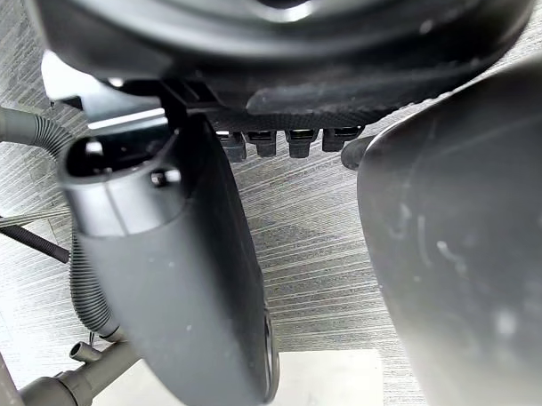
Q: the depth at the floor at 314,250, in centimetres? A rough figure will do.
A: 71
Q: Estimate how far from the lens the point at 511,180 is. I need it in centimetres. A rough figure will do.
A: 6
Q: Can you tell if the point at 330,317 is more than 47 cm away from the camera?
A: Yes.
Q: Depth reading at the point at 235,305, in centimetres? A rough figure will do.
A: 7
